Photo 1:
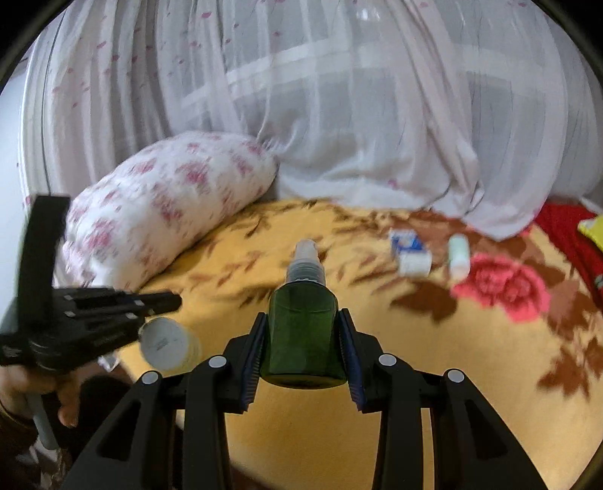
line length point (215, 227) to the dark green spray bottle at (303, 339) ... 0.570 metres
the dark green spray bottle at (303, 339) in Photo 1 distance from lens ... 0.098 metres
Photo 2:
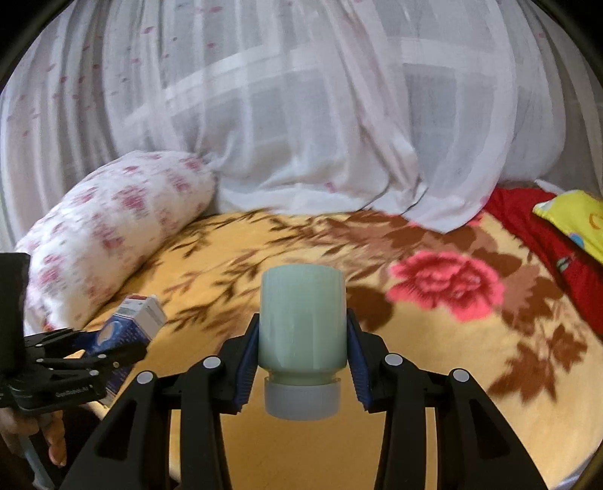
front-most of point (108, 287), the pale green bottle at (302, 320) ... the pale green bottle at (302, 320)
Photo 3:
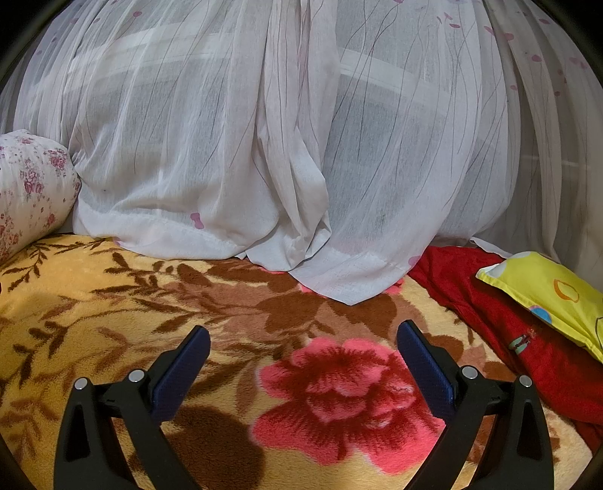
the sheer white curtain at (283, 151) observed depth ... 0.297 metres
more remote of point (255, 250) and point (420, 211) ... point (255, 250)
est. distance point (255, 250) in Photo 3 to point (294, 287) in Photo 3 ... 0.106 metres
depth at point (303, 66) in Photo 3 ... 0.273 metres
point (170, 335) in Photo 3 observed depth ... 0.214 metres
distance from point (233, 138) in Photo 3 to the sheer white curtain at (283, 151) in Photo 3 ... 0.086 metres
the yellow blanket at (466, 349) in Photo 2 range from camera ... 0.205 metres
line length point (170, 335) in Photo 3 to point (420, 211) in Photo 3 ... 0.393 metres
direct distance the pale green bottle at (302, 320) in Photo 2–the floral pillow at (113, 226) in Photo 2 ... 0.492 metres
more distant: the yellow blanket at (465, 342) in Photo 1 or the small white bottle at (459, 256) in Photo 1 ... the small white bottle
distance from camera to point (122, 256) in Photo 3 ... 0.323 metres
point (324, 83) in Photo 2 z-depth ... 0.426 metres
